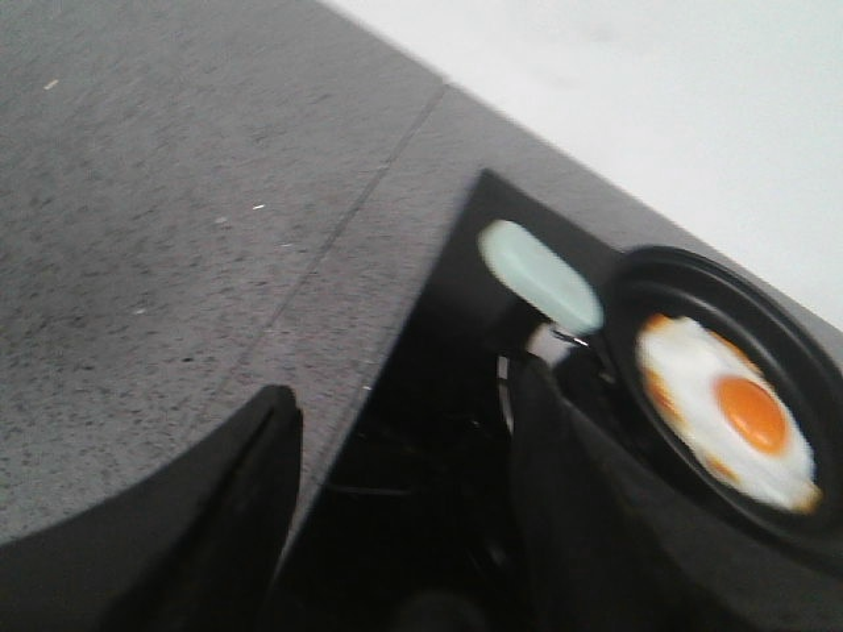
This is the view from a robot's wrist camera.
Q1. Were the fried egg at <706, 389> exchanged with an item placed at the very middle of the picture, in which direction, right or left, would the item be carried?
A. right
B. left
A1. A.

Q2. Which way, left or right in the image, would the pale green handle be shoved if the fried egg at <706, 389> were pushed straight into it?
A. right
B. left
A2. B.

